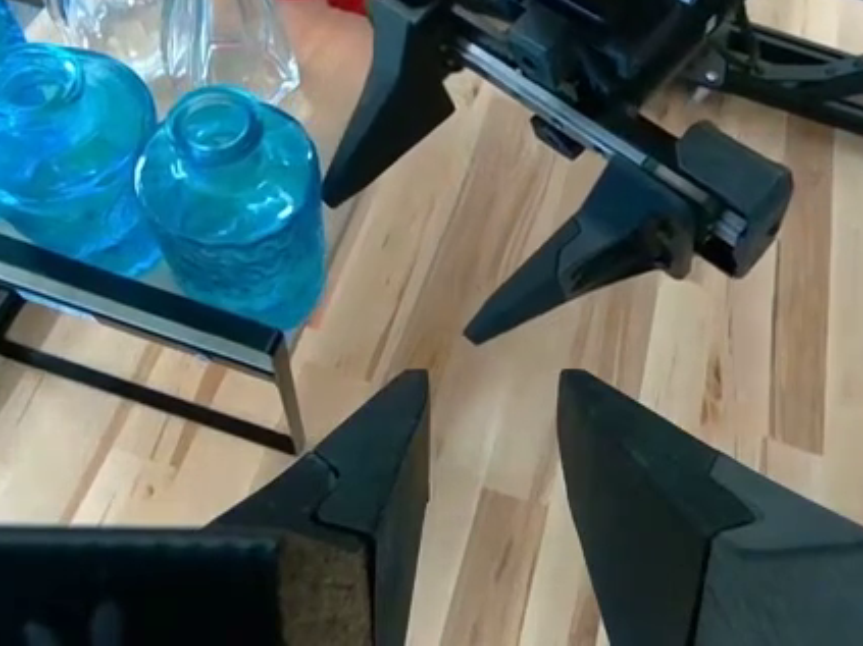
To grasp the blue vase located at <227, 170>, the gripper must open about 5.6 cm.
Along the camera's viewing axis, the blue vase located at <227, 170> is 20.9 cm out.
